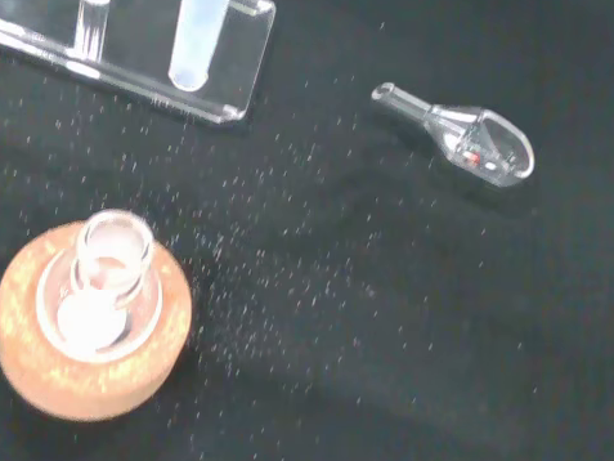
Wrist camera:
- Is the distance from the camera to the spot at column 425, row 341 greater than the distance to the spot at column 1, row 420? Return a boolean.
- True
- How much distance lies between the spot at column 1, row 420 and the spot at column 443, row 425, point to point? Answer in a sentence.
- My estimate is 20.4 centimeters.
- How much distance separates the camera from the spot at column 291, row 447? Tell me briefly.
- Roughly 36.2 centimeters from the viewpoint.
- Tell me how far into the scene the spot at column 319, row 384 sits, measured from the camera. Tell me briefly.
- 38.1 centimeters from the camera.
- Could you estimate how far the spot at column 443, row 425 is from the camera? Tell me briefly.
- Maybe 39.3 centimeters.
